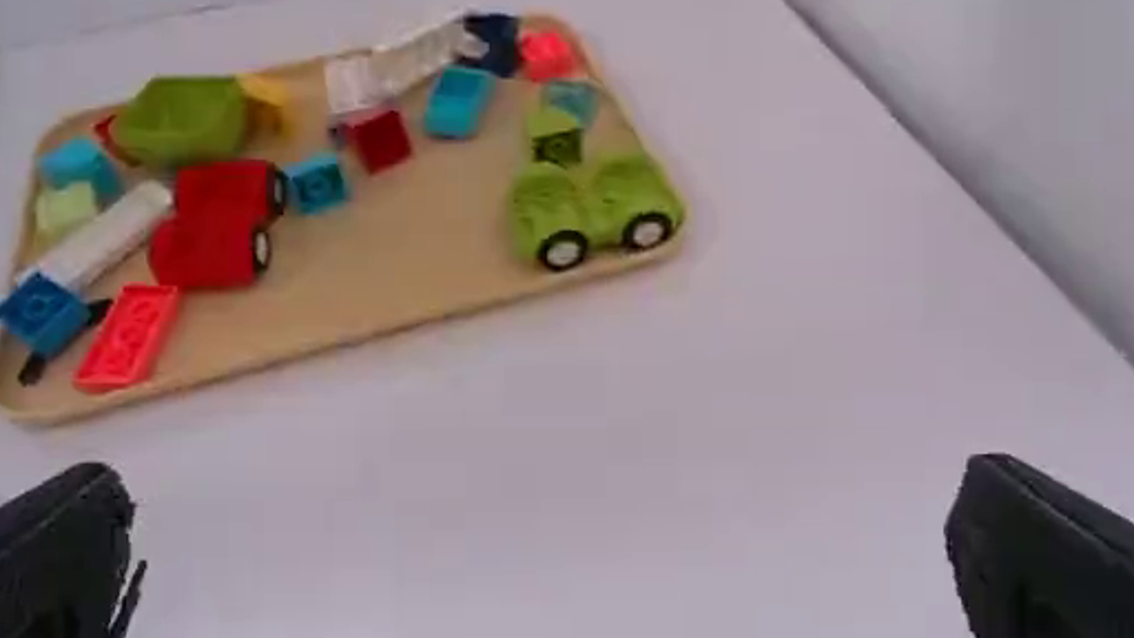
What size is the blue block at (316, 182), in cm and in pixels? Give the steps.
Real span ≈ 3.1 cm
Edges: (292, 191), (343, 174)
Apparent span = √((343 − 292)² + (191 − 174)²) = 54 px
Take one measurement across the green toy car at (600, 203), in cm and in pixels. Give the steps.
Real span ≈ 9.1 cm
Edges: (513, 226), (669, 186)
Apparent span = √((669 − 513)² + (226 − 186)²) = 161 px
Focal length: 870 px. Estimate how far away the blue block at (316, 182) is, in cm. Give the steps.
Depth = focal length × real span ÷ apparent span = 870 × 3.1 ÷ 54 = 49.9 cm
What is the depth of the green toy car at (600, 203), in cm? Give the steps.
Depth = focal length × real span ÷ apparent span = 870 × 9.1 ÷ 161 = 49.2 cm
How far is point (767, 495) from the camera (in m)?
0.38
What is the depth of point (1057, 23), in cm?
45.5
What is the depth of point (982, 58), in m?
0.52
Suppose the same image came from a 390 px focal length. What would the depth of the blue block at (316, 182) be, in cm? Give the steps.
Depth = focal length × real span ÷ apparent span = 390 × 3.1 ÷ 54 = 22.4 cm
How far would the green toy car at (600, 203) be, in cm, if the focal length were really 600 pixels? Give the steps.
Depth = focal length × real span ÷ apparent span = 600 × 9.1 ÷ 161 = 33.9 cm
